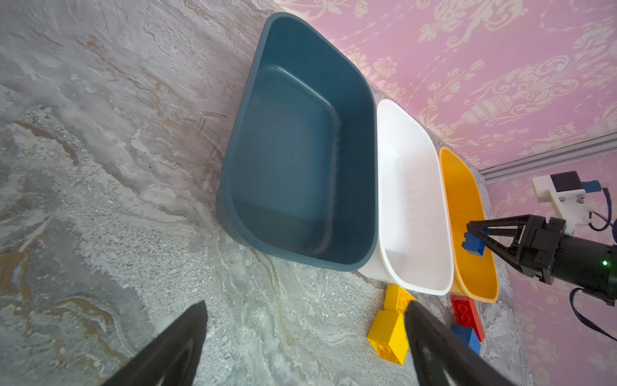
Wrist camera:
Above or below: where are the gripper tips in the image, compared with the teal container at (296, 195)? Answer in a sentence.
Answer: In the image, the gripper tips are below the teal container at (296, 195).
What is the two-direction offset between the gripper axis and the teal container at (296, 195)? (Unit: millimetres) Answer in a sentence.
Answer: The gripper should go 8 mm to the left and 32 mm down.
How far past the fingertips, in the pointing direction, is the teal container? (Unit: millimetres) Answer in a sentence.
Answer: That'd be 164 mm.
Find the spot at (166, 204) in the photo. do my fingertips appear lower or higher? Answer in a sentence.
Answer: The fingertips are lower in the photo.
